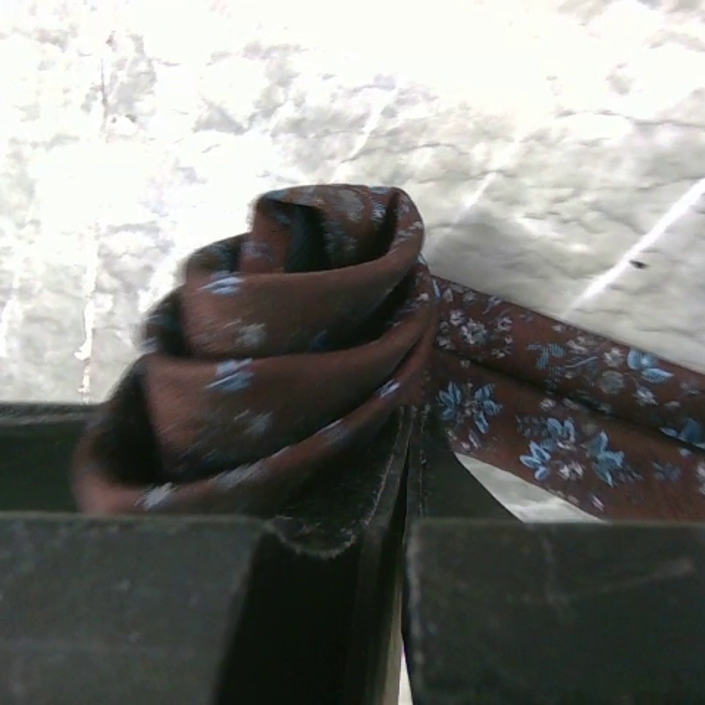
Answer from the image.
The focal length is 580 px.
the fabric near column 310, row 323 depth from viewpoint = 9.7 centimetres
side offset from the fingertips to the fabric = 1.5 centimetres left
